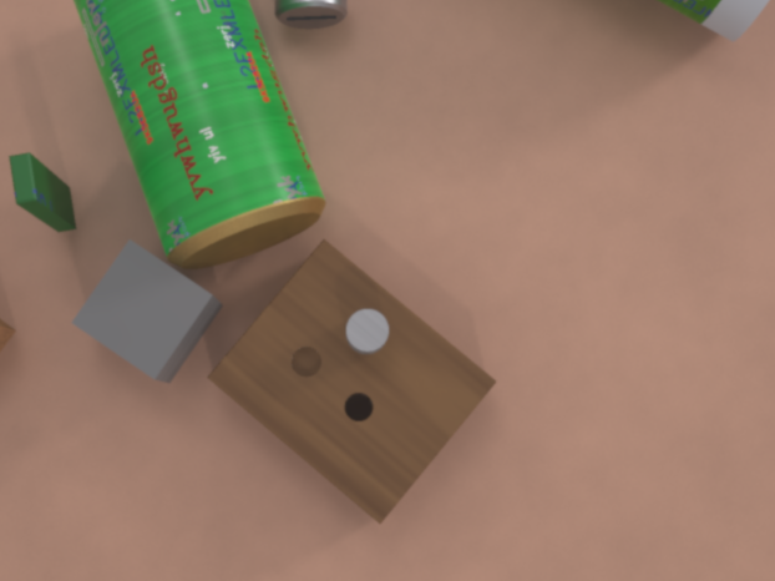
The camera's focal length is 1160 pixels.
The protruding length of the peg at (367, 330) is 1.8 cm.
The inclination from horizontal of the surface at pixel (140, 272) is 0°.
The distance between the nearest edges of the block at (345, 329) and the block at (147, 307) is 1.5 cm.
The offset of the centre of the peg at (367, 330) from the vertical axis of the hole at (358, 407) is 2.9 cm.
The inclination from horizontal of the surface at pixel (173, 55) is 4°.
